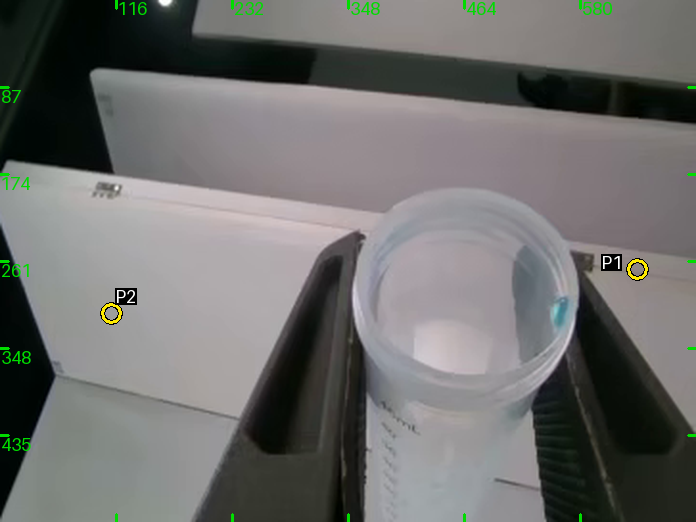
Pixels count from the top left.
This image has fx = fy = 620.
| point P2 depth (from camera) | 1.170 m |
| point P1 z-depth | 0.753 m |
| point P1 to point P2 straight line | 0.903 m |
